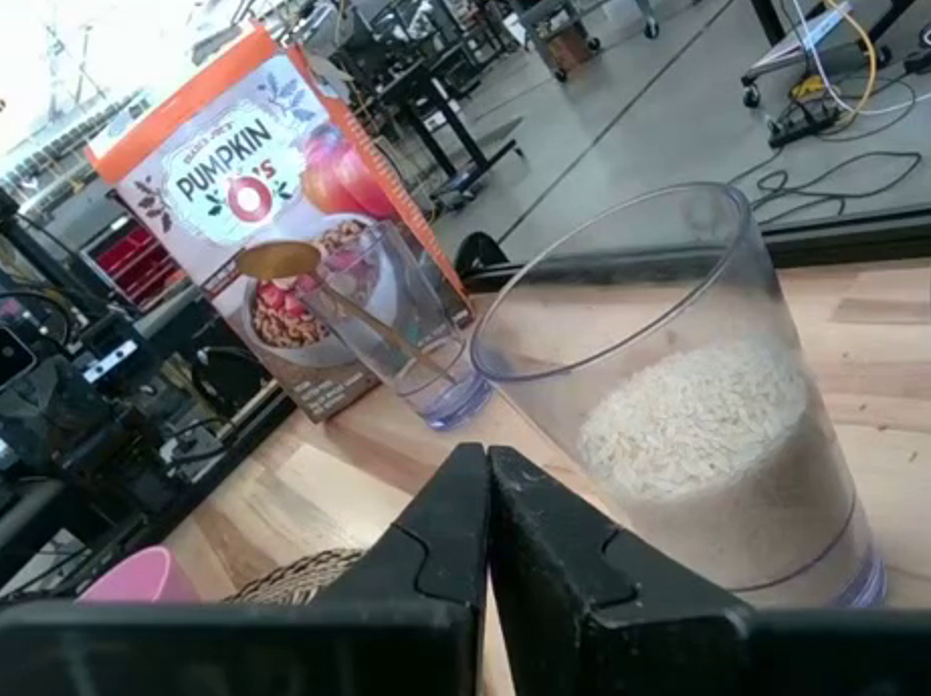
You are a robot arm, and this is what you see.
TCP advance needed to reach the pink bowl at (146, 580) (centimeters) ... 27.7
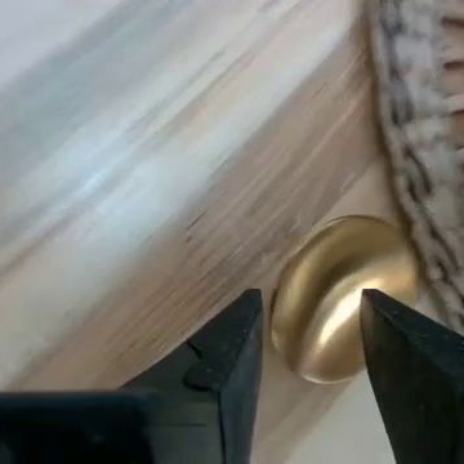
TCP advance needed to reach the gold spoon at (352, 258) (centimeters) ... 2.3
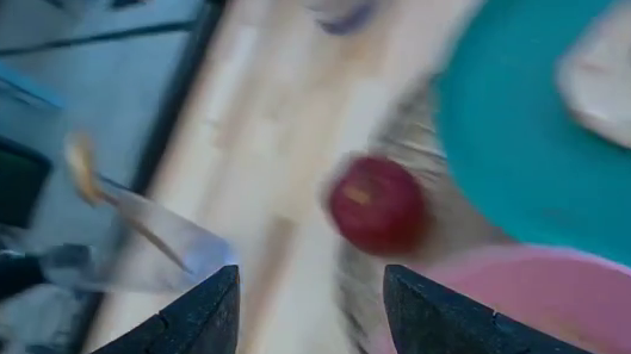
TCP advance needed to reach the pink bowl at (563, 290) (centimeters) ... 7.4
